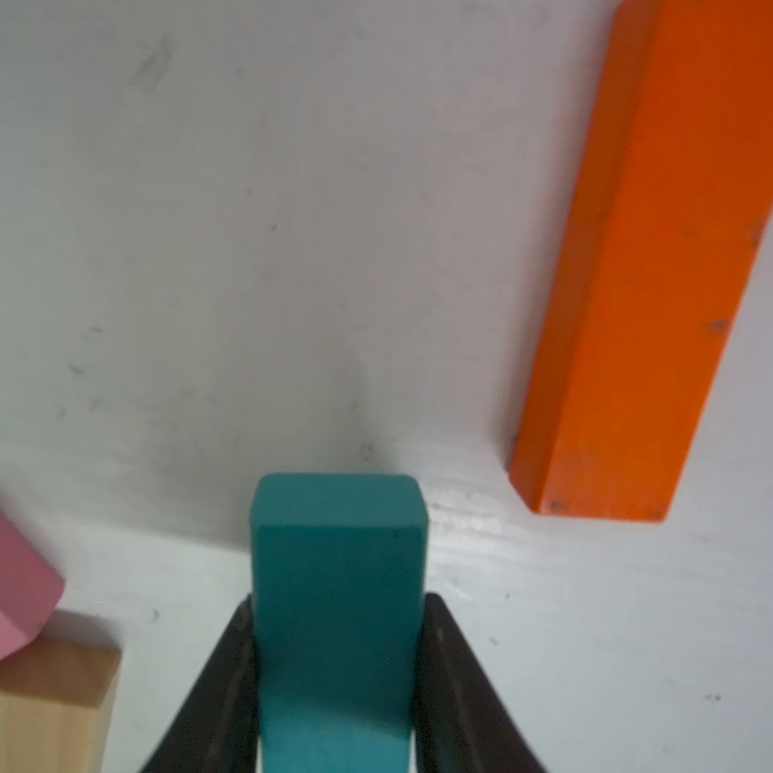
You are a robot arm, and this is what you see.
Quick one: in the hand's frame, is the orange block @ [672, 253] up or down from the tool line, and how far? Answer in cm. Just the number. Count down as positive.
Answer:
-6.7
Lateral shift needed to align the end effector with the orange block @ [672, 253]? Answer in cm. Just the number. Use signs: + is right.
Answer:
+5.7
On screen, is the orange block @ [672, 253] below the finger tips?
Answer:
no
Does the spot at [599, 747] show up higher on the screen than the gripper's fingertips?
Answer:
no
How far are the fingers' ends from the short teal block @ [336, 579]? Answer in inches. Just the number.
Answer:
1.0
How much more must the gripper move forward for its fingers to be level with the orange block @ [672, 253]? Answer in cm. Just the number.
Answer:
1.6
